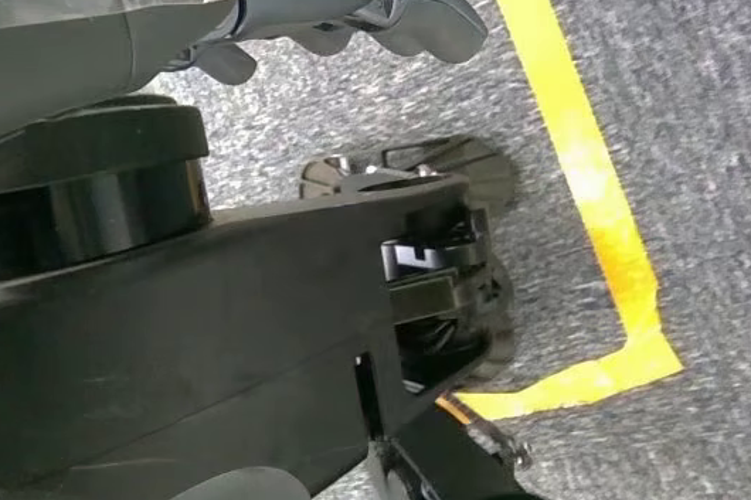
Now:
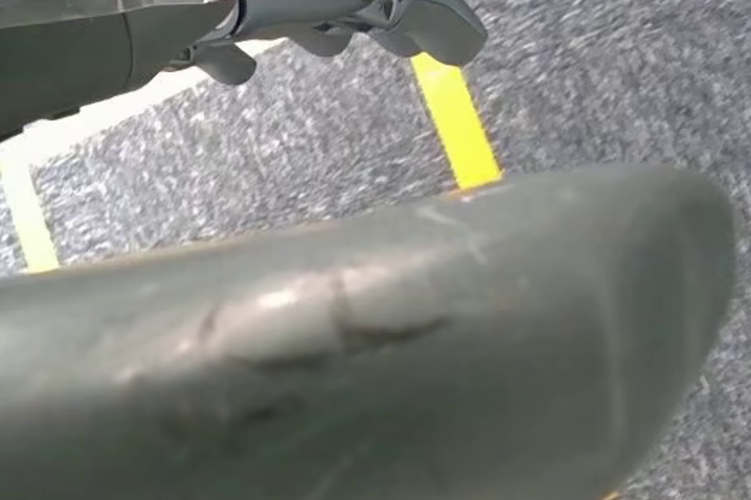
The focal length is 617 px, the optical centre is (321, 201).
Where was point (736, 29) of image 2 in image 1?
out of view
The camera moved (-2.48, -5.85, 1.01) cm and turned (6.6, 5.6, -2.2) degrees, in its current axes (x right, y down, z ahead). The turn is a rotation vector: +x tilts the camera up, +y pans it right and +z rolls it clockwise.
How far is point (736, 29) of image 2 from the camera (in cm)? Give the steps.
Same point in image 1: out of view, so can't triangulate
Depth ≈ 40.4 cm
